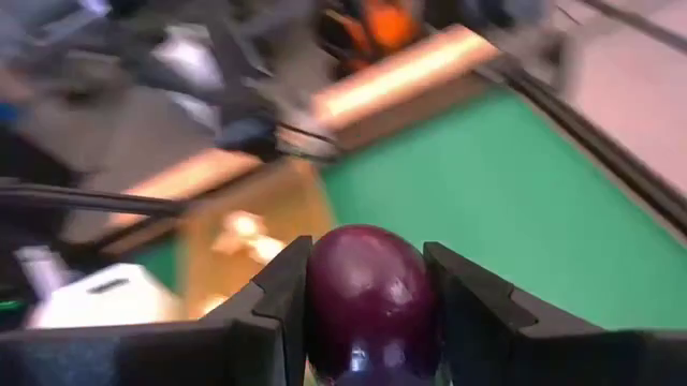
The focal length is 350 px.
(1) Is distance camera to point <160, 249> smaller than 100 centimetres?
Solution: yep
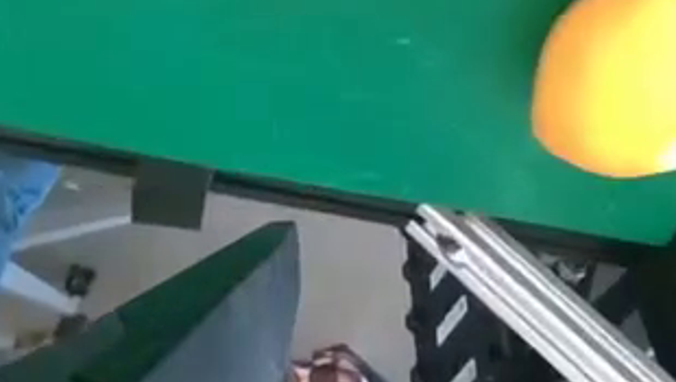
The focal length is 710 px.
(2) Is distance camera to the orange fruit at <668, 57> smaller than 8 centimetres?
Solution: nope
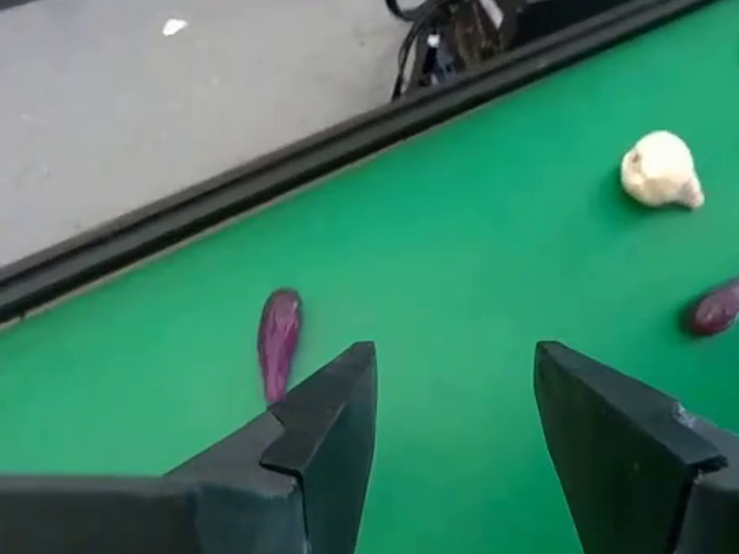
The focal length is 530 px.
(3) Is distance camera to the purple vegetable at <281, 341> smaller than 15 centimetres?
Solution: nope
